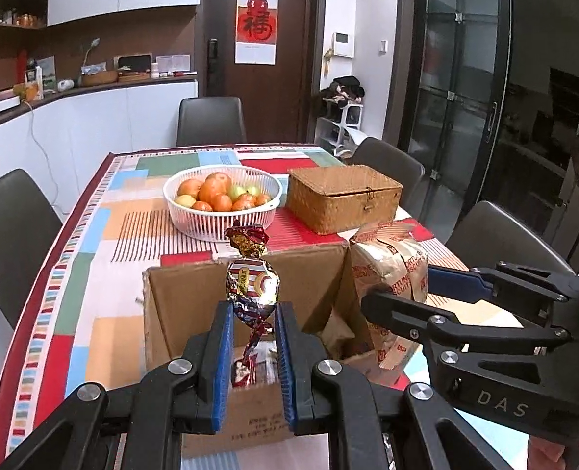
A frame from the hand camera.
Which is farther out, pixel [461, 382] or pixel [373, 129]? pixel [373, 129]
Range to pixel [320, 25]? about 6.4 feet
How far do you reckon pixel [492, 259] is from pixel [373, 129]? about 5.5 feet
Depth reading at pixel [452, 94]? about 4.7 feet
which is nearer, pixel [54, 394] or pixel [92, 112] pixel [54, 394]
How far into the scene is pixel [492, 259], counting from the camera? about 2.0 feet
